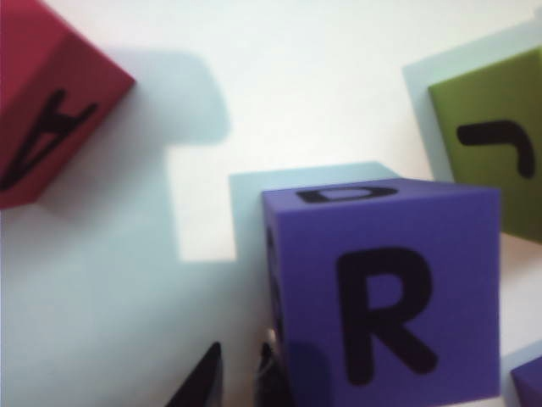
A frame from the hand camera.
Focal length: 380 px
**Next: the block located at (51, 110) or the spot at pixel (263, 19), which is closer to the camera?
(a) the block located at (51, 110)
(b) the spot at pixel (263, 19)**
a

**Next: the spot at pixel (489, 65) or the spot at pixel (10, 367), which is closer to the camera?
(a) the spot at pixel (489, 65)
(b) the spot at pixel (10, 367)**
a

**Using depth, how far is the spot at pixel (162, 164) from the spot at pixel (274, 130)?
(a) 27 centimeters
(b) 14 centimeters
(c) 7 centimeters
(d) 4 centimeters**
d

